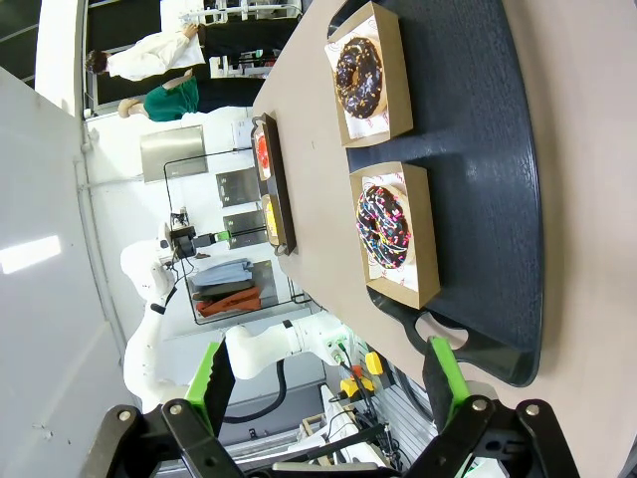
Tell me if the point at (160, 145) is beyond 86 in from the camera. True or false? true
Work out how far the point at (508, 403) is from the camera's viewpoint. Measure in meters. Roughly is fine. 0.28 m
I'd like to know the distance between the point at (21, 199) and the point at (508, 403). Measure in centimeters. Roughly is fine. 321 cm
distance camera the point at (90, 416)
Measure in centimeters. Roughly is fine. 253 cm
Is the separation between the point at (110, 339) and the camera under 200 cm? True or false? false
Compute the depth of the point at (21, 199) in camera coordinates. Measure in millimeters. 2132 mm
